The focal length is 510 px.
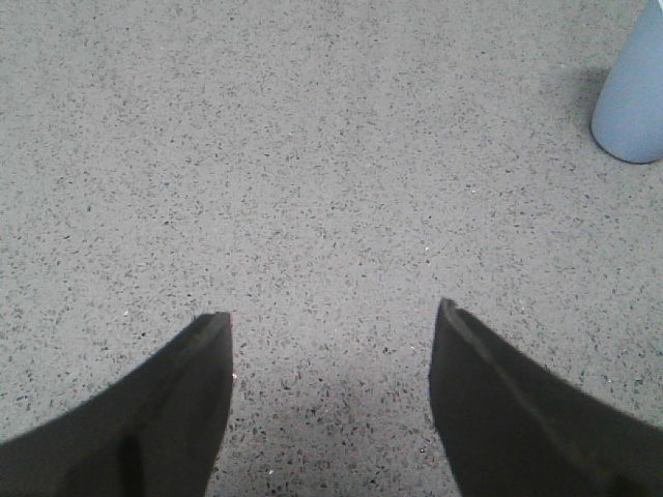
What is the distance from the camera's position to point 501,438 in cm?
8.4

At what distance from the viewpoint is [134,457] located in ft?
0.233

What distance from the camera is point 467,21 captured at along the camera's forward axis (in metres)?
0.426

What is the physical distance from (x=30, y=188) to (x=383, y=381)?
9.62 inches

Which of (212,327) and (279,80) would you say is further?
(279,80)

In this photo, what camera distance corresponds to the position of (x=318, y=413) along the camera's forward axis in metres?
0.259

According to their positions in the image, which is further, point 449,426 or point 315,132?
point 315,132

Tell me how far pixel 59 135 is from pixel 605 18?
443 millimetres

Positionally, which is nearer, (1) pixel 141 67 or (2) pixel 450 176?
(2) pixel 450 176

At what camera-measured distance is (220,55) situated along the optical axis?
39.0 centimetres

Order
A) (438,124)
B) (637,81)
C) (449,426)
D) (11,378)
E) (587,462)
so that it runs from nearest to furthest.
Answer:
(587,462), (449,426), (11,378), (637,81), (438,124)

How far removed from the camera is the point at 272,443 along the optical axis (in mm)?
251

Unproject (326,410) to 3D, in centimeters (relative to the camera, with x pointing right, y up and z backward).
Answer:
(-0.3, -9.5, -26.1)

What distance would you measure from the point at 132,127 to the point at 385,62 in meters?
0.194

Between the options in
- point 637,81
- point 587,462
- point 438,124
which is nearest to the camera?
point 587,462

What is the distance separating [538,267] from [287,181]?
165mm

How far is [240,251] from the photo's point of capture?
0.999 ft

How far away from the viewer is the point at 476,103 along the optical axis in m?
0.378

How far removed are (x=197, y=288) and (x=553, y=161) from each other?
252 mm

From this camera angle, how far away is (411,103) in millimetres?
375

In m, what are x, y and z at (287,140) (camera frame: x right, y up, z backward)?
(-0.031, 0.059, -0.350)

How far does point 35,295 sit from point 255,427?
5.63 inches

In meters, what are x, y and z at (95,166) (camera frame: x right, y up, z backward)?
(-0.153, 0.038, -0.331)
